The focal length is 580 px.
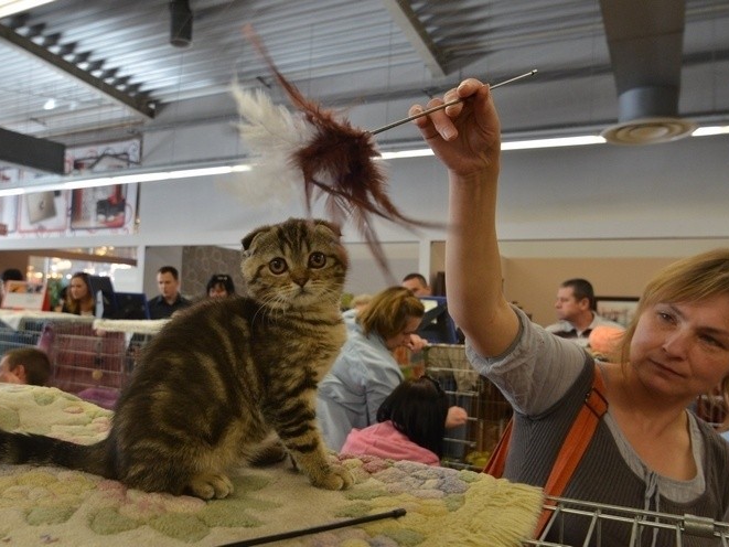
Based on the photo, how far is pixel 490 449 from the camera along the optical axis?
8.45 ft

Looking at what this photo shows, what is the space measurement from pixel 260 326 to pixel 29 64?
231 inches

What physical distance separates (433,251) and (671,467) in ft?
14.8

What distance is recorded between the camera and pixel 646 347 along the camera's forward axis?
115 cm

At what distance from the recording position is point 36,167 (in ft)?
21.7

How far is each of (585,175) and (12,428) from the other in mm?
5246

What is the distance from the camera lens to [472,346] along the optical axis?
1.05 metres

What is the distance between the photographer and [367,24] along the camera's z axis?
389 cm

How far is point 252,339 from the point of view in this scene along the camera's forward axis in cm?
98

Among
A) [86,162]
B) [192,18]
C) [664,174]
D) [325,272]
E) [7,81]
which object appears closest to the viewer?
[325,272]

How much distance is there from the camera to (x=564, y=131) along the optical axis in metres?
4.04

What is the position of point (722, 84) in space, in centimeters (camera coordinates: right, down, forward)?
(288, -152, 469)

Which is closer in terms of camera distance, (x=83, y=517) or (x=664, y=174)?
(x=83, y=517)

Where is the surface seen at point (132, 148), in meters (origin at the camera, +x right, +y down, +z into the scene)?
(-3.05, -1.65, 7.52)

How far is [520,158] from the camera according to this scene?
223 inches

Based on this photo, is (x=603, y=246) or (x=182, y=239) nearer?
(x=603, y=246)

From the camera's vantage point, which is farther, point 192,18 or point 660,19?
point 192,18

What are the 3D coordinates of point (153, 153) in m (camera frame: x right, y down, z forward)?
(-2.67, -1.52, 7.26)

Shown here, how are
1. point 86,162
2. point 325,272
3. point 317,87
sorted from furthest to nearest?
1. point 86,162
2. point 317,87
3. point 325,272

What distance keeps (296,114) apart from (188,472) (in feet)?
1.75

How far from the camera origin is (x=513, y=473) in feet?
3.62

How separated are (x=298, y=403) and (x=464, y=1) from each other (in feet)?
9.69

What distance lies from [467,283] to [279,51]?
6.70 ft
